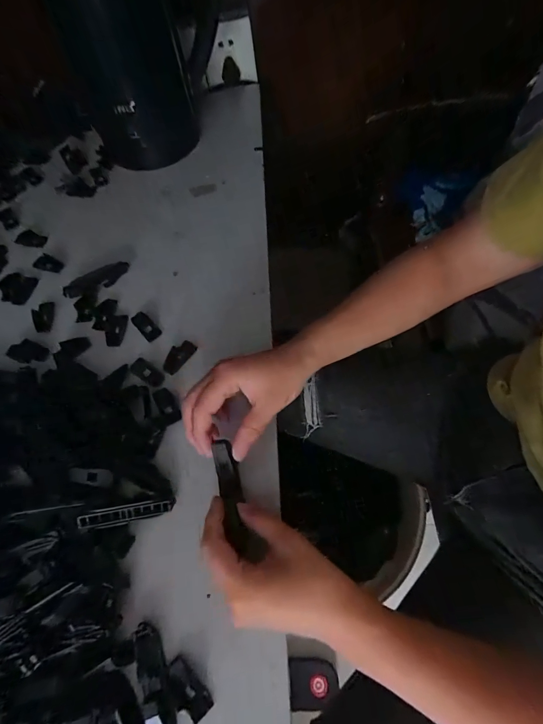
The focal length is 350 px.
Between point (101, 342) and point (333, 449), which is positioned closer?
point (101, 342)

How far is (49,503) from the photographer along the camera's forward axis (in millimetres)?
302

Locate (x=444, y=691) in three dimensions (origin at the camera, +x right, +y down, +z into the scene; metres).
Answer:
(0.107, 0.204, 0.217)

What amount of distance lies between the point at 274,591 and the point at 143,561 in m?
0.126

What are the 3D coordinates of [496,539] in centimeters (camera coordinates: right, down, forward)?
(23.7, 18.7, 36.9)

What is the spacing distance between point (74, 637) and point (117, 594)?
0.036m

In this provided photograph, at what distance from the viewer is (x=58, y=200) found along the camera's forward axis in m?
0.505

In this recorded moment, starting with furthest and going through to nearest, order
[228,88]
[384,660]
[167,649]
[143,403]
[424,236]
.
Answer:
1. [424,236]
2. [228,88]
3. [143,403]
4. [167,649]
5. [384,660]

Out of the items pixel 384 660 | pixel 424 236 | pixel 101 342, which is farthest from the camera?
pixel 424 236

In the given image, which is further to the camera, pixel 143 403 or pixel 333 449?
pixel 333 449

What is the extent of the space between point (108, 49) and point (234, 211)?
9.76 inches

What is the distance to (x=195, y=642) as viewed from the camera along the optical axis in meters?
0.278

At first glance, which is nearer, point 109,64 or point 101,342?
point 101,342

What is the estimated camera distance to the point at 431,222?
721 millimetres

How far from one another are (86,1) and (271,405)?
1.563 feet

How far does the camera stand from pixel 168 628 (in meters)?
0.281

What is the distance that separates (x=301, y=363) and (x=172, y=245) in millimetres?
262

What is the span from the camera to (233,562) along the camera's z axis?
249 mm

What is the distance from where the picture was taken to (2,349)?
40.7 centimetres

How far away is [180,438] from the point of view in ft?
1.135

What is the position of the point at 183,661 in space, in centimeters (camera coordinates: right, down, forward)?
(-6.8, 23.2, 27.1)

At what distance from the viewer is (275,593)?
0.778 ft

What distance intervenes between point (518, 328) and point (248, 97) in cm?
58.9
